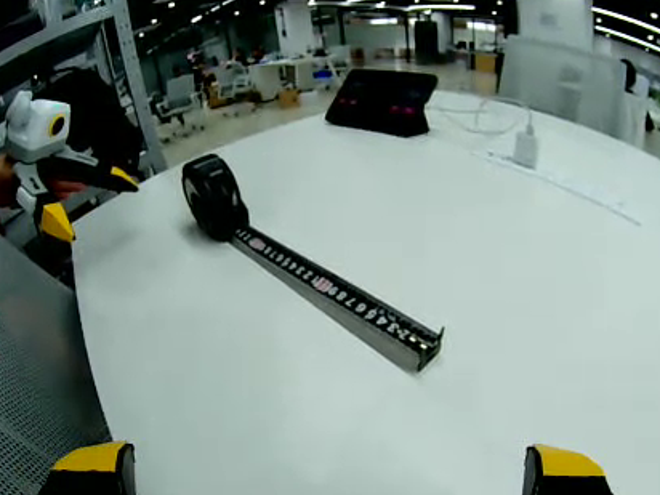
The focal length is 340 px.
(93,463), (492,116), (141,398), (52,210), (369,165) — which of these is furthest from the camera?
(492,116)

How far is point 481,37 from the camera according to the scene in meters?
4.561

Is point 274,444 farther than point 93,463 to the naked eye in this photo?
Yes

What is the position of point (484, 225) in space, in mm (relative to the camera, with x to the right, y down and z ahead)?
(154, -25, 315)

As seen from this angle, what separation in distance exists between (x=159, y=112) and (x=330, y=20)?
3.475 m

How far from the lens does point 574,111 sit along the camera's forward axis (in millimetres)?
825

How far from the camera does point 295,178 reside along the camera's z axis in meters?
0.468

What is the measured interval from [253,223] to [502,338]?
28.6 cm

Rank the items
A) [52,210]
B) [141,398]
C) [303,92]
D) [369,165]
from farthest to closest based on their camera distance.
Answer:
[303,92]
[369,165]
[52,210]
[141,398]

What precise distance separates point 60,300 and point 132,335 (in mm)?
153

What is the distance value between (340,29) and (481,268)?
653.1 cm

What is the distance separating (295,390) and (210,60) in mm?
6462

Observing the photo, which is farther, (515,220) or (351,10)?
(351,10)

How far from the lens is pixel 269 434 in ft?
0.555

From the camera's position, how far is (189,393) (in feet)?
0.641

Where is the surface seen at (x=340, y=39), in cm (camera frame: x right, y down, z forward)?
(18.8, -387.8, 543.9)

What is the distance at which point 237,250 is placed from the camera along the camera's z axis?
34.0 cm

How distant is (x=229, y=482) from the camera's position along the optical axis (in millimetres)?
145

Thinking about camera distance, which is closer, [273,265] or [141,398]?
[141,398]

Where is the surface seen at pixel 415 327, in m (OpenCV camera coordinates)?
(0.056, 0.052, 0.213)

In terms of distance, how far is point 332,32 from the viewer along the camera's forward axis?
17.771 feet

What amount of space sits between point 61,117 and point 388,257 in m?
0.384

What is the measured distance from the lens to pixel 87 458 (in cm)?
7.4
